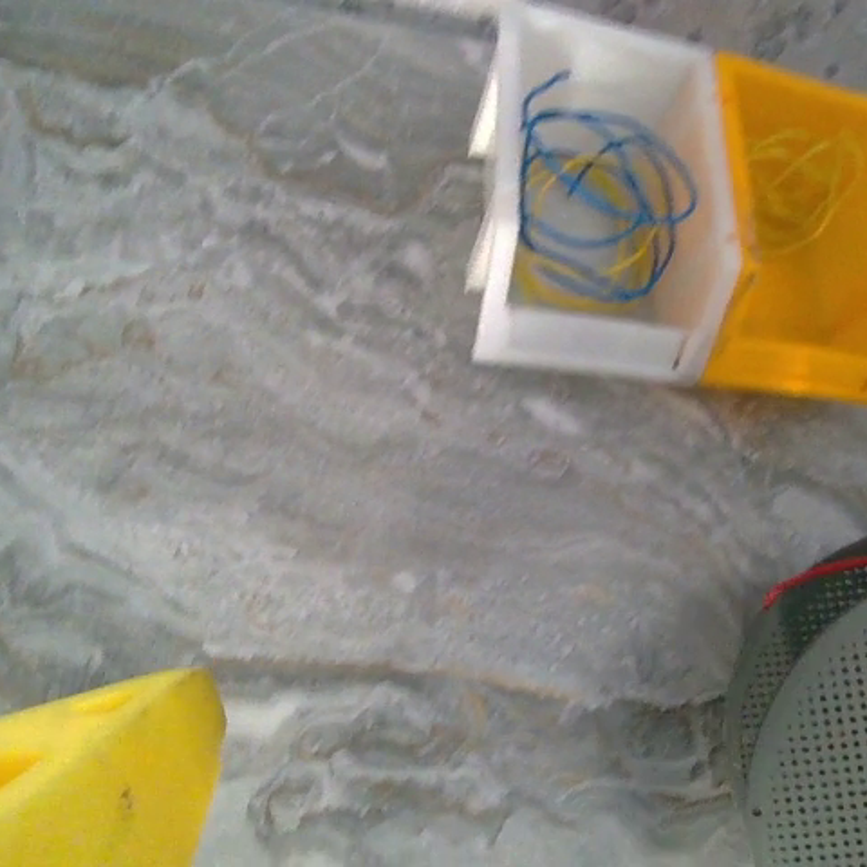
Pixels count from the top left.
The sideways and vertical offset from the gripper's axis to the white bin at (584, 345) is 2 centimetres to the right and 4 centimetres down.
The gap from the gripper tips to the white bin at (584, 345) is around 27 centimetres.
